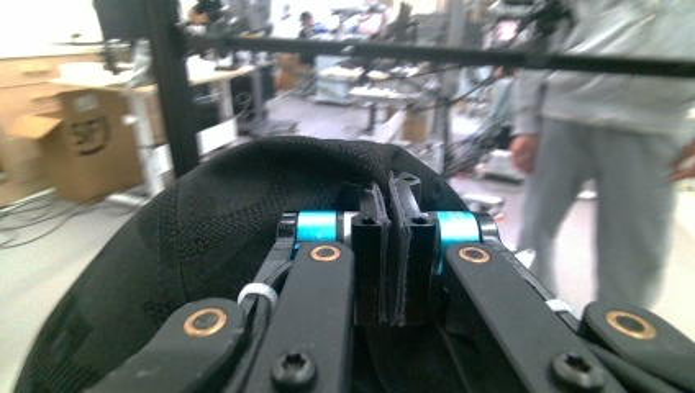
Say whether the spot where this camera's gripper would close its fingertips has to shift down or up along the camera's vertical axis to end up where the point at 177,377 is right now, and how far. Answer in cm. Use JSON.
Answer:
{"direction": "down", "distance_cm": 1.7}

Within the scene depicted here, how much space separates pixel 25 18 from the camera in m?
2.365

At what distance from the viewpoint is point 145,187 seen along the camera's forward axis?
2.361 meters

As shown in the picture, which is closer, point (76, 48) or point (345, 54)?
point (345, 54)

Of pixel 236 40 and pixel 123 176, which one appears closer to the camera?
pixel 236 40

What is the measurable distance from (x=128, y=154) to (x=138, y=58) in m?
0.765

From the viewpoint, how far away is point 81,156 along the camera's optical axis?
2058 mm

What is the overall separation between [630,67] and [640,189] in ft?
1.180

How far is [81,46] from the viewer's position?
233.6 cm

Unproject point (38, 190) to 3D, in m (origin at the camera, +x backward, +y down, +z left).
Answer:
(-2.239, -0.038, 1.963)

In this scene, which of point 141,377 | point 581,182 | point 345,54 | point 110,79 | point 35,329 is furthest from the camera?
point 110,79

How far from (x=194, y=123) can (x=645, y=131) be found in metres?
1.285

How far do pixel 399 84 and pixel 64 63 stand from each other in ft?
6.776

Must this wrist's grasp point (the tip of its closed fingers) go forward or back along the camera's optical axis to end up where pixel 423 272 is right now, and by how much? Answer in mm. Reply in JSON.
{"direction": "back", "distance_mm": 24}

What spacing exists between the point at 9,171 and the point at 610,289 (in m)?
2.988

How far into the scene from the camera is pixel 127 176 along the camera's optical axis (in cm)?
232.9

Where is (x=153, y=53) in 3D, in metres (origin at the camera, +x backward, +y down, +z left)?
(-1.057, -0.430, 0.582)

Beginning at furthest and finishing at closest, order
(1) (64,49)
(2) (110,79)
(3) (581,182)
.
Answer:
(1) (64,49)
(2) (110,79)
(3) (581,182)

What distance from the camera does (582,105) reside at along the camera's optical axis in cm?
90.2

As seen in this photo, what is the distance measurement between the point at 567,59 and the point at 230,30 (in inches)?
32.98

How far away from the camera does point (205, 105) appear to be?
2448mm

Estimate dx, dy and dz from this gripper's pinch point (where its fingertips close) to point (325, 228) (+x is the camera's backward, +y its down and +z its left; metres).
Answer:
(0.020, 0.001, 0.015)

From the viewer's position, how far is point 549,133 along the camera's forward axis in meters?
0.985

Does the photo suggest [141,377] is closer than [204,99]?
Yes

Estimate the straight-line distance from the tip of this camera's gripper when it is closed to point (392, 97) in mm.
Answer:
1406

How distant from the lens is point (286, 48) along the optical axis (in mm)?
912

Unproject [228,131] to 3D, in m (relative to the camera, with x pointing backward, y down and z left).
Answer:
(-2.562, -0.468, 0.858)
